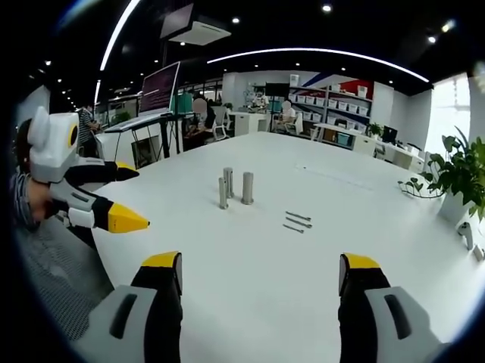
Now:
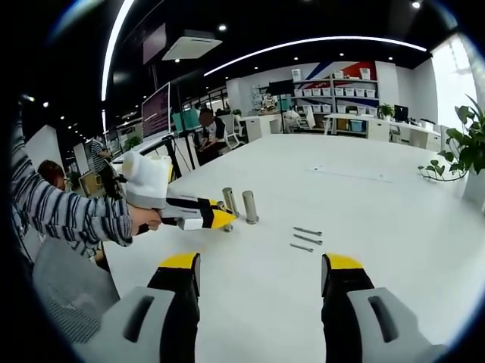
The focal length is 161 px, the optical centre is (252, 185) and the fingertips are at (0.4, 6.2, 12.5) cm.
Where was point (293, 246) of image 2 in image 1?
[285, 226]
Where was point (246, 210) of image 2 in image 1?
[243, 191]
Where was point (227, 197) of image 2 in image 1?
[227, 176]
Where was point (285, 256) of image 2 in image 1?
[277, 234]
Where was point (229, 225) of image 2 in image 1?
[225, 203]
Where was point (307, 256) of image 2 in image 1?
[298, 236]
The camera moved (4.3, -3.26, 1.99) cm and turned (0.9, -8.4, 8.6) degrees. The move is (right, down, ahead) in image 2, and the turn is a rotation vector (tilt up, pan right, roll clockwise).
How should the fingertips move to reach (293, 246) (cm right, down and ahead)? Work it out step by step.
In image 1: (285, 226)
Lens distortion: small
Corrected for the turn = (285, 226) rotated by (-0.9, 8.4, -8.6) degrees = (317, 223)
Disparity in x = 317 − 293 = 24 px
Pixels from centre = 317 − 252 = 65 px
Depth = (focal length × move right − pixels from centre × move ahead) / disparity = (161 × 4.3 − 65 × 1.99) / 24 = (692.3 − 129.35) / 24 = 562.95 / 24 = 23.5 cm
Right of the camera ≈ 6.5 cm
Down from the camera ≈ 9.7 cm
Offset = (right, down, depth) − fingertips = (6.5, 9.7, 23.5) − (0.4, 6.2, 12.5) = (6.1, 3.5, 11.0) cm
Between the fingers? no
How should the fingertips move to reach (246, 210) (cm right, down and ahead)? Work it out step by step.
In image 1: (243, 191)
Lens distortion: small
Corrected for the turn = (243, 191) rotated by (-0.9, 8.4, -8.6) degrees = (268, 193)
Disparity in x = 268 − 246 = 22 px
Pixels from centre = 268 − 252 = 16 px
Depth = (focal length × move right − pixels from centre × move ahead) / disparity = (161 × 4.3 − 16 × 1.99) / 22 = (692.3 − 31.84) / 22 = 660.46 / 22 = 30.0 cm
Right of the camera ≈ -1.0 cm
Down from the camera ≈ 4.8 cm
Offset = (right, down, depth) − fingertips = (-1.0, 4.8, 30.0) − (0.4, 6.2, 12.5) = (-1.4, -1.4, 17.5) cm
Between the fingers? no
